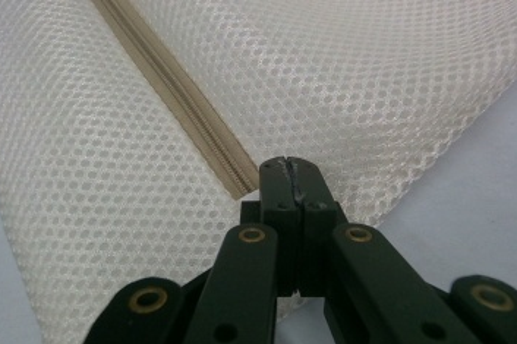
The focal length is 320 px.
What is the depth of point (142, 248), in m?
0.093
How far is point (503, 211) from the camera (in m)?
0.102
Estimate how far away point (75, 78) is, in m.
0.124
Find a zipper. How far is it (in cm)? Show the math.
Position in the image: (177, 94)
Opposite edges: (164, 102), (192, 81)
Apparent size = √((192 − 164)² + (102 − 81)²) = 35 px
Real size ≈ 1.3 cm
Distance from the camera = focal length × real size / apparent size = 320 × 1.3 / 35 = 11.9 cm
